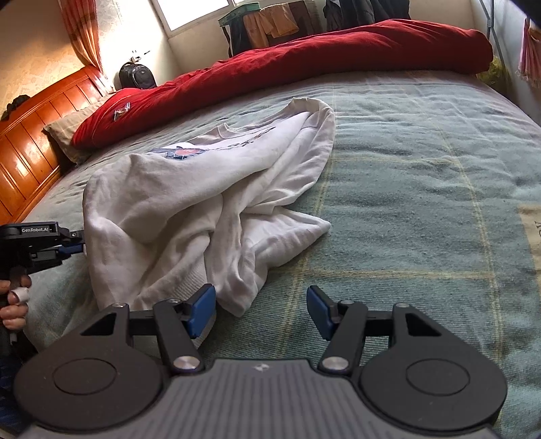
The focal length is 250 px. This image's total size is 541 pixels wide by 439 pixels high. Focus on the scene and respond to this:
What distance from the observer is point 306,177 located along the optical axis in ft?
0.867

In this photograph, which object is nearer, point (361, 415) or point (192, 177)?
point (361, 415)

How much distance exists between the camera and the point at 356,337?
0.068 m

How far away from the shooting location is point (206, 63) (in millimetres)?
2261

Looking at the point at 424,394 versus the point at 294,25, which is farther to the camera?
the point at 294,25

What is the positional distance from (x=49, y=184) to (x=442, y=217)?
5.346 feet

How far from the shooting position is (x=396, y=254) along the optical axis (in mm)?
183

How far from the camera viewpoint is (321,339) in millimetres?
158

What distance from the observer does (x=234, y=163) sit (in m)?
0.202

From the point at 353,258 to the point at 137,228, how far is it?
162 mm

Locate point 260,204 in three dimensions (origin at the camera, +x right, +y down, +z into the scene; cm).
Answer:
(-0.1, -2.6, 23.4)

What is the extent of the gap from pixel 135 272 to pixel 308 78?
715 mm

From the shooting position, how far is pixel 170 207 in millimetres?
153

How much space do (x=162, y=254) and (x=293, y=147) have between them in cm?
20.4

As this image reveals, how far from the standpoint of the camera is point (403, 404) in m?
0.039

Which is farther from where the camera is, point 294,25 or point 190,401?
point 294,25

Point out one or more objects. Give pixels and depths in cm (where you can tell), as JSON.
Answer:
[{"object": "red duvet", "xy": [304, 57], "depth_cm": 60.0}, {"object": "wooden headboard", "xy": [30, 135]}, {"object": "green-blue plaid bed cover", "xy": [406, 203], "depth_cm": 21.6}]

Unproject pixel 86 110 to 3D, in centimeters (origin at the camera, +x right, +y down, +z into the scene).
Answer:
(-110.4, -76.5, 117.8)
